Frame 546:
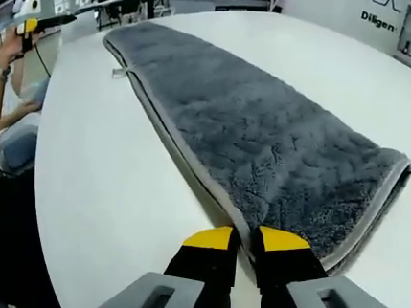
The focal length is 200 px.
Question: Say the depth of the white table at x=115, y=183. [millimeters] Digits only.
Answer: 153

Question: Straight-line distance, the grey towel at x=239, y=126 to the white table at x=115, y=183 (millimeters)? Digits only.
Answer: 118

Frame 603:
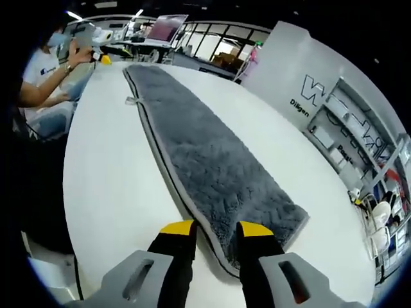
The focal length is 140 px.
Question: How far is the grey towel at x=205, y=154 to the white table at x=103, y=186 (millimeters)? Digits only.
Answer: 146

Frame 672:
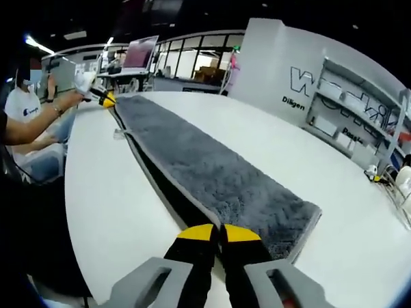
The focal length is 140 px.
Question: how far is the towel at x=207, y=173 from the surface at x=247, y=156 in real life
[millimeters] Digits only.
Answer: 141

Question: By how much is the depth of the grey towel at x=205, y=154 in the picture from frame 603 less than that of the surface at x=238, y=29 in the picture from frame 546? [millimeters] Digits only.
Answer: 322

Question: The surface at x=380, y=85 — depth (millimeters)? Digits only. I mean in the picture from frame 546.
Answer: 294

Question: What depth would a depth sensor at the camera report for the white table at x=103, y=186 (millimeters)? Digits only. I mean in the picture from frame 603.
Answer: 108

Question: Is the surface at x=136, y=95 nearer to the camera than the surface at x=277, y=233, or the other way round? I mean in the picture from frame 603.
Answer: surface at x=277, y=233

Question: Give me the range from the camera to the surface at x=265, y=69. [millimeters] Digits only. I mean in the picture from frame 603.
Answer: 2198

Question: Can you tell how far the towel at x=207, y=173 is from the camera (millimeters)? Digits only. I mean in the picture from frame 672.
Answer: 209

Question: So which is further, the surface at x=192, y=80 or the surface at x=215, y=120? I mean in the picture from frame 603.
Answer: surface at x=192, y=80

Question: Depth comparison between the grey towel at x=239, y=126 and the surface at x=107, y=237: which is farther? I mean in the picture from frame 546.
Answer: grey towel at x=239, y=126

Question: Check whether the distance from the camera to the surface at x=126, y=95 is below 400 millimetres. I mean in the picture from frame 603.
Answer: Yes

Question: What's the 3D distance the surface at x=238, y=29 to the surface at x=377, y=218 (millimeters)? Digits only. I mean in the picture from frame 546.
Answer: 598

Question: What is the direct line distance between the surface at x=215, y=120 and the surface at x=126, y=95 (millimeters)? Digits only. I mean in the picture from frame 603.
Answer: 228

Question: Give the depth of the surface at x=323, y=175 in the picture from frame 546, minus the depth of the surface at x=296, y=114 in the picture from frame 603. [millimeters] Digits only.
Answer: -2048

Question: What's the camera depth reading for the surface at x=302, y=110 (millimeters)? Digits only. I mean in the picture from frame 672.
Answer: 2094

